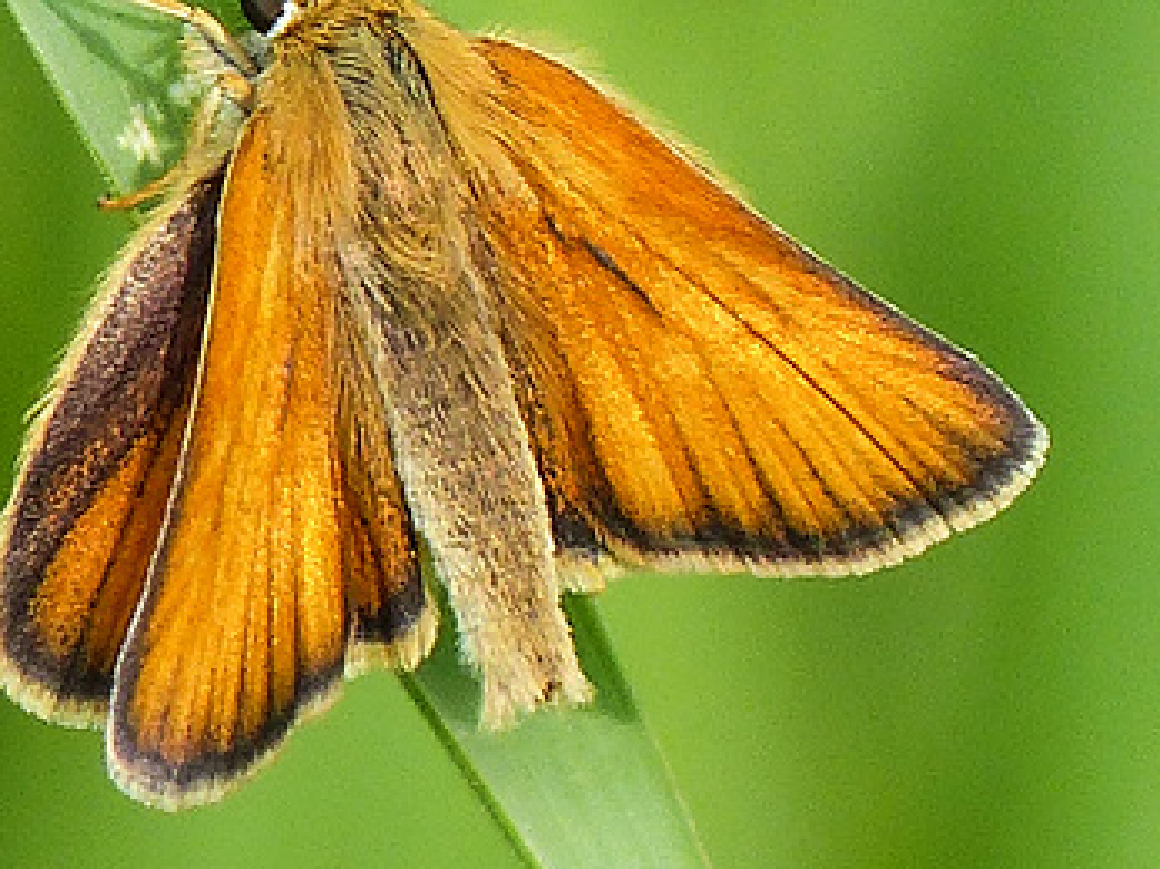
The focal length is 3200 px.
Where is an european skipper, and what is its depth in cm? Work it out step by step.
Pixel: (432, 376)
Edges: (31, 436), (964, 355)
Apparent size = √((964 - 31)² + (436 - 355)²) = 937 px
Real size ≈ 1.9 cm
Depth = focal length · real size / apparent size = 3200 · 1.9 / 937 = 6.5 cm
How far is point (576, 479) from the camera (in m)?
0.07
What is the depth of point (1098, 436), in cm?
7.9
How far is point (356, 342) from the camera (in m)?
0.07
